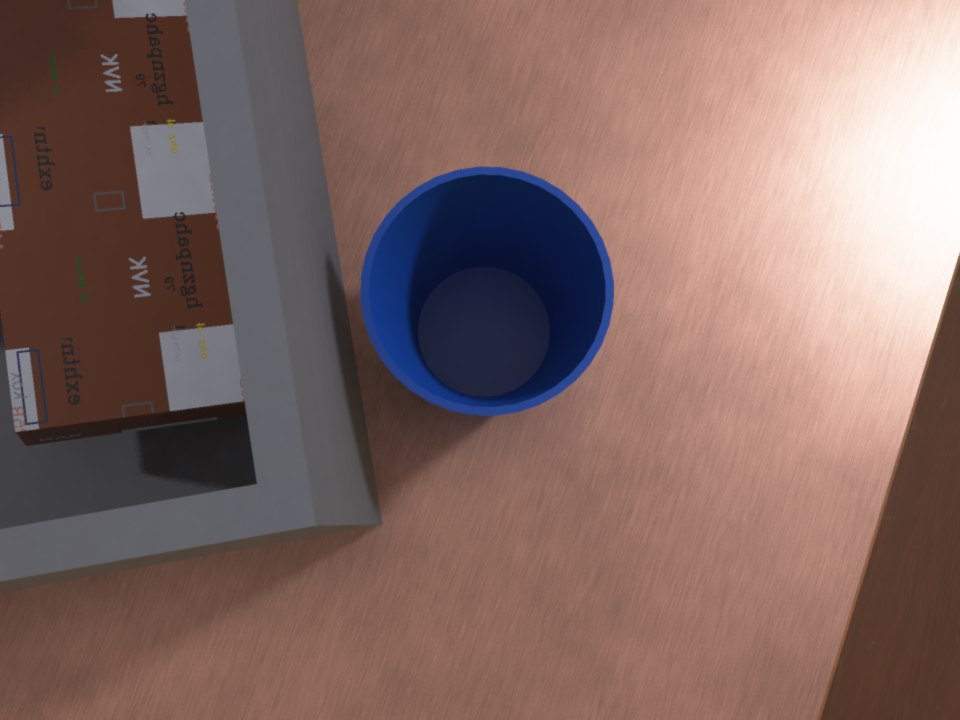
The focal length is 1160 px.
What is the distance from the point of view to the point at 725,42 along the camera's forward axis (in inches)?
20.73

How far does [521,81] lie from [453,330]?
11.8cm

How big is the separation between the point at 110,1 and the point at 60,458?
191 millimetres

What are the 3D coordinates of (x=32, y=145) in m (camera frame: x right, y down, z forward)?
(-0.174, -0.083, 0.452)

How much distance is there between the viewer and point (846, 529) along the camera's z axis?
0.50 m

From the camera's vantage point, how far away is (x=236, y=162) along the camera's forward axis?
0.949ft

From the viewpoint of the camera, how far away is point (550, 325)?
0.50m

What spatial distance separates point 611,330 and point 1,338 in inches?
10.38

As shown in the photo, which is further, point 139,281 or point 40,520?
point 40,520

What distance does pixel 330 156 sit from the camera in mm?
517

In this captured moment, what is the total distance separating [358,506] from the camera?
0.40 meters

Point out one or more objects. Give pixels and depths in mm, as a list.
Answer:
- cup [487, 291]: 505 mm

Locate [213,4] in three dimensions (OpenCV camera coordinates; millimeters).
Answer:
(-68, -90, 295)

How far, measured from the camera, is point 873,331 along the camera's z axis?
509 millimetres

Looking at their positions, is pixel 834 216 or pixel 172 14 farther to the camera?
pixel 834 216

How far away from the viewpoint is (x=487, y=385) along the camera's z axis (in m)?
0.50

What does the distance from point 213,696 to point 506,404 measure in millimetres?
187
